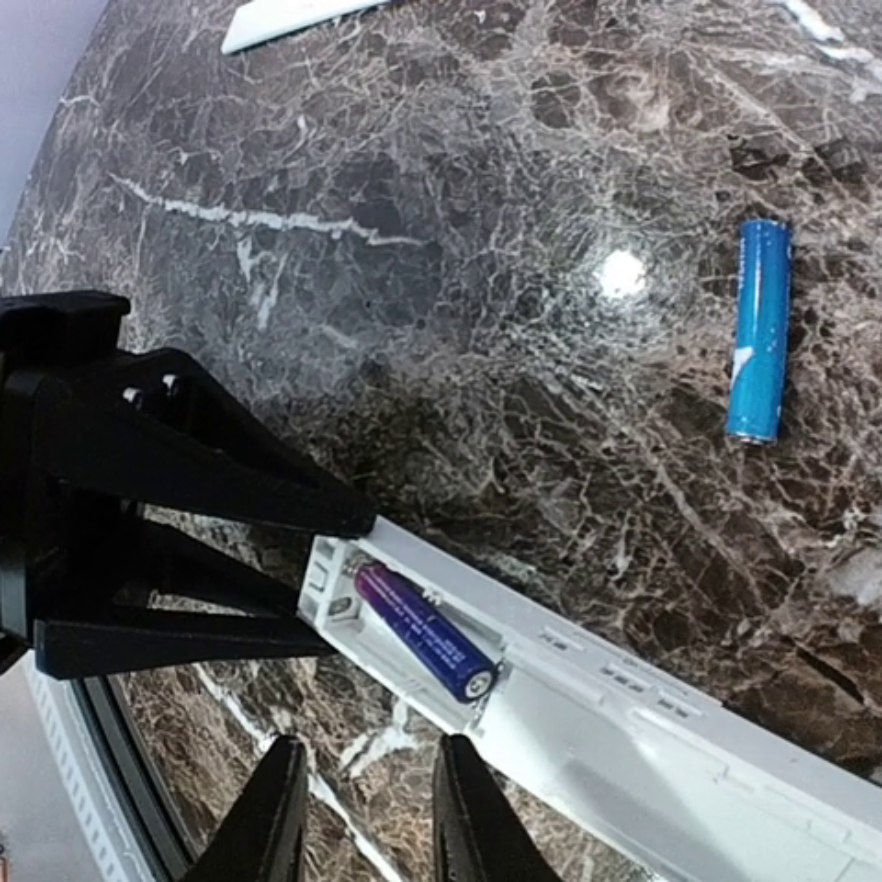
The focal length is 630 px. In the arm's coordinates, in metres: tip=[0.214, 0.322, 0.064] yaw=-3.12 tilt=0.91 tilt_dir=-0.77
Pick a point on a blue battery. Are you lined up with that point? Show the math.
Blue battery: pixel (765, 239)
Spot straight below the gripper: (478, 718)
Error right in the image ≈ 0.061 m
Error up in the image ≈ 0.089 m
Image right, in the arm's axes = (cos(yaw), sin(yaw)) = (cos(-3.12), sin(-3.12)) = (-1.000, -0.022)
Image up, in the arm's axes = (-sin(yaw), cos(yaw)) = (0.022, -1.000)
Move = error right · image right + error up · image up = 0.061 · (-1.000, -0.022) + 0.089 · (0.022, -1.000) = (-0.059, -0.090) m
New position = tip + move = (0.214, 0.322) + (-0.059, -0.090) = (0.155, 0.232) m
Distance to move = √((-0.059)² + (-0.090)²) = 0.108 m
Lined up (within 0.02 m)? 0.108 ≥ 0.02, so no
